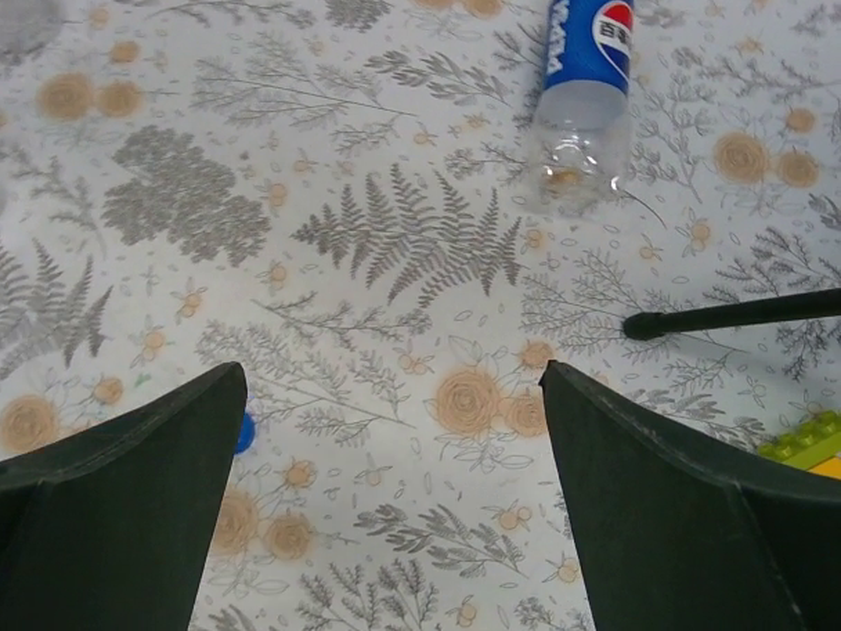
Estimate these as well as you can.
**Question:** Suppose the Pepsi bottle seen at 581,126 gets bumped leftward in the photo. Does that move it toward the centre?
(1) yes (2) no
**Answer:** (1) yes

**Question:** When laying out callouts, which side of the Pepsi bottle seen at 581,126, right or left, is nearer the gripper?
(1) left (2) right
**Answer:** (1) left

